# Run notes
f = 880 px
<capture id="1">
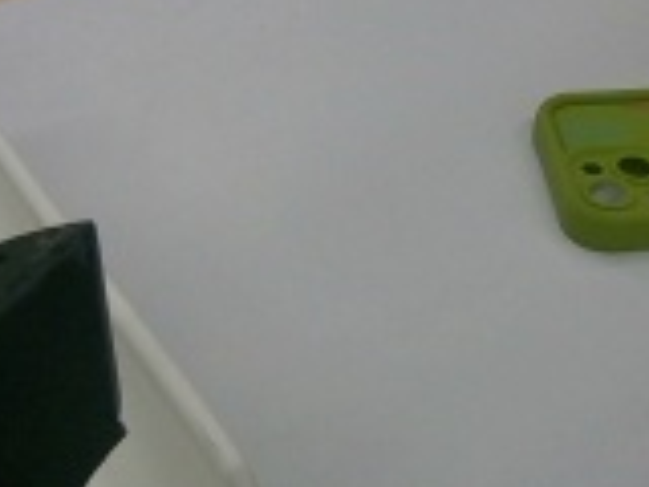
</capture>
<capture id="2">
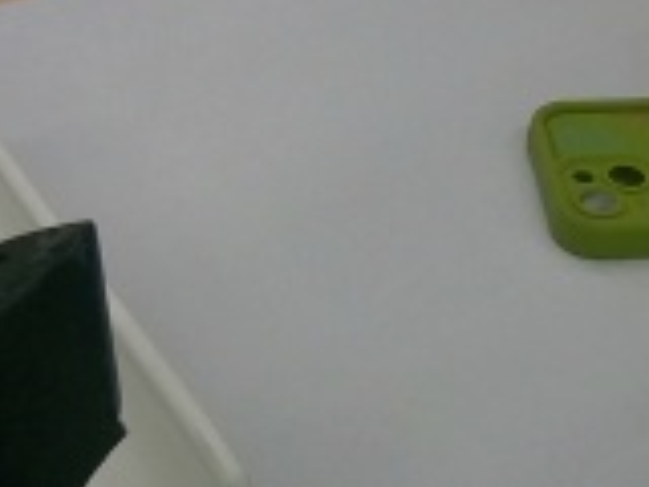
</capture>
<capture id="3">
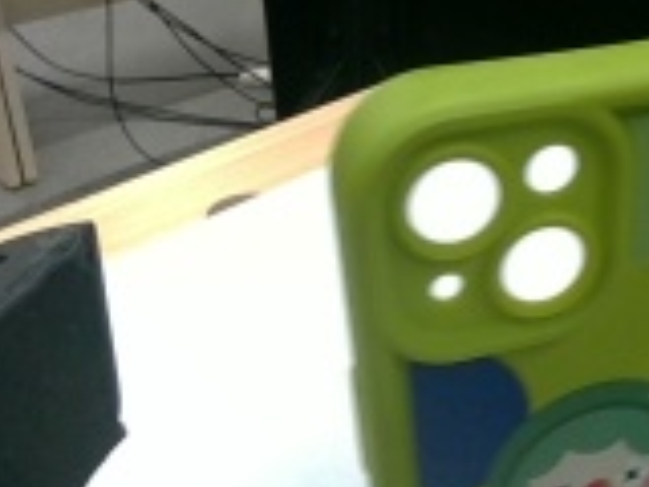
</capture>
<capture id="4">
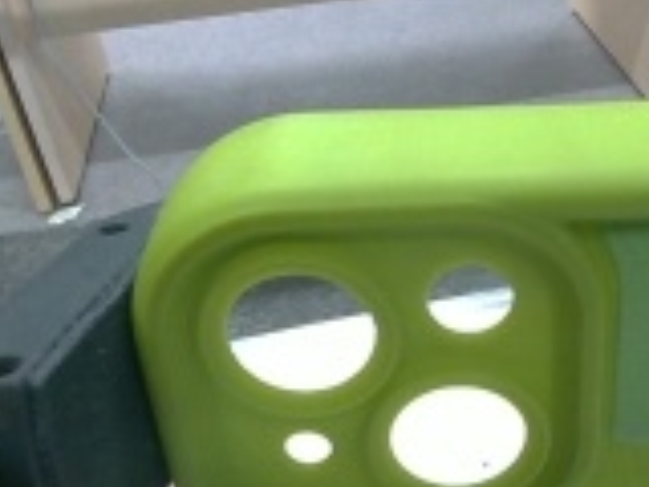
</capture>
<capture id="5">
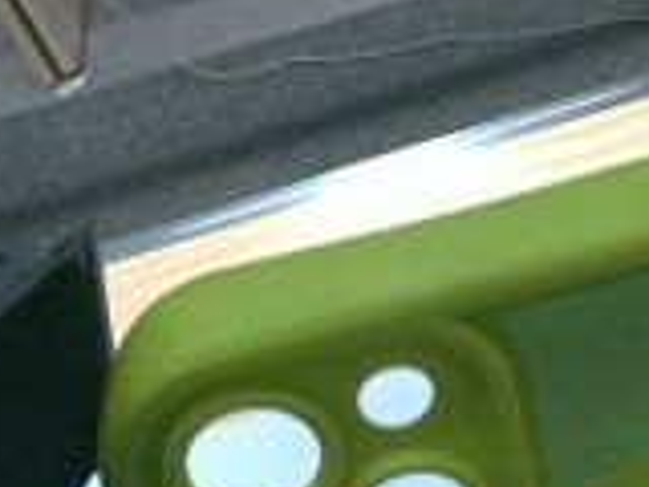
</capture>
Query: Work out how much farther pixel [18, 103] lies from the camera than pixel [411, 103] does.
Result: 23.2 cm.
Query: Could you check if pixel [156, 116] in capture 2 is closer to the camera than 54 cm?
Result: Yes.
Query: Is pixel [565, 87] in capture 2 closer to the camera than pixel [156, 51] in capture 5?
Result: Yes.
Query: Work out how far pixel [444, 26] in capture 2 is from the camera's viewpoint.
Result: 40.9 cm.
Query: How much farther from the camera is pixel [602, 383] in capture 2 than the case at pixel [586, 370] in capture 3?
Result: 10.5 cm.
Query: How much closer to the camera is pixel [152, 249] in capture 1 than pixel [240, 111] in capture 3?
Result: 186.2 cm.
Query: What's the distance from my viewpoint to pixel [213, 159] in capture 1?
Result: 32.4 cm.
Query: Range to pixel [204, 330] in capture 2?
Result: 26.1 cm.
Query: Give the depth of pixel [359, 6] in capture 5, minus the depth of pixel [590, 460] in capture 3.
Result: 145.5 cm.
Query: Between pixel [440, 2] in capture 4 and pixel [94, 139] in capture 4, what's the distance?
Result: 100.7 cm.
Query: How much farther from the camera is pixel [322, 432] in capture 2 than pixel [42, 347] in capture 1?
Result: 14.9 cm.
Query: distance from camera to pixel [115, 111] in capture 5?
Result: 154.2 cm.
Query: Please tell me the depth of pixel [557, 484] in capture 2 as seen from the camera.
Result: 21.4 cm.
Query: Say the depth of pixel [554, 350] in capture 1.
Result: 24.5 cm.
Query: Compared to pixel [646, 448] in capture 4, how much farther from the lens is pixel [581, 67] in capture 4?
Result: 188.8 cm.
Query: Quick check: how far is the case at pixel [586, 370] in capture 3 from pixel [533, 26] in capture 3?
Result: 132.6 cm.
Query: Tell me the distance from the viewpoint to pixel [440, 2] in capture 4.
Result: 235.2 cm.
